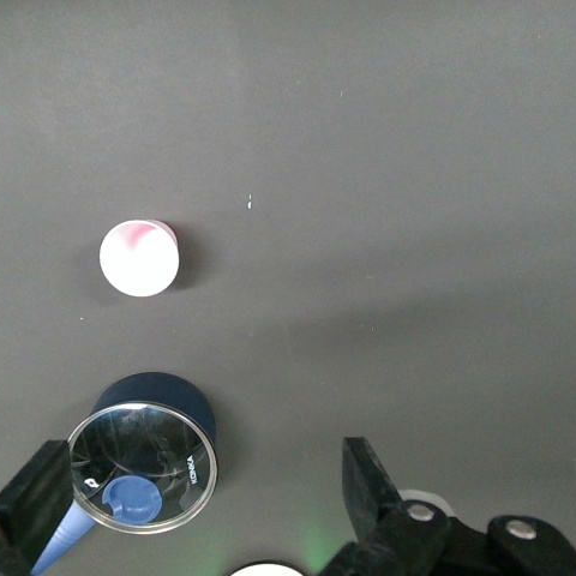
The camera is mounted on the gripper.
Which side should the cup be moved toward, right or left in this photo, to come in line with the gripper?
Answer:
Right
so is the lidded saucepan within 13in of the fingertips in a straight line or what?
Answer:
No
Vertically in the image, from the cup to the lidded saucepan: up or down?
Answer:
Down
